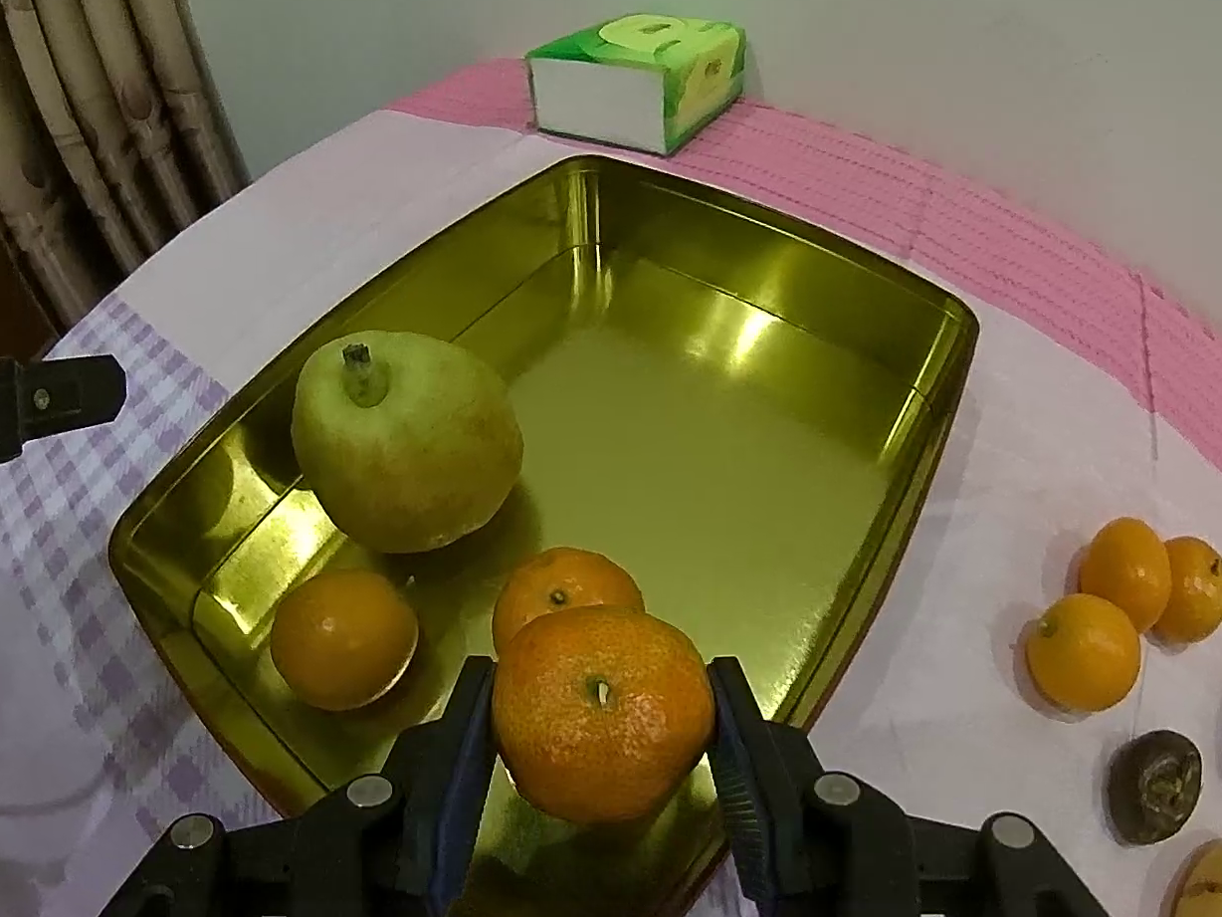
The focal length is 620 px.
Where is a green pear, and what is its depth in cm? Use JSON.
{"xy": [403, 449], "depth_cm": 14.1}
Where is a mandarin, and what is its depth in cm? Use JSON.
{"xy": [603, 708], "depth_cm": 9.4}
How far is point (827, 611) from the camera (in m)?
0.171
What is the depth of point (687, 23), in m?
0.311
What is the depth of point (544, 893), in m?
0.134
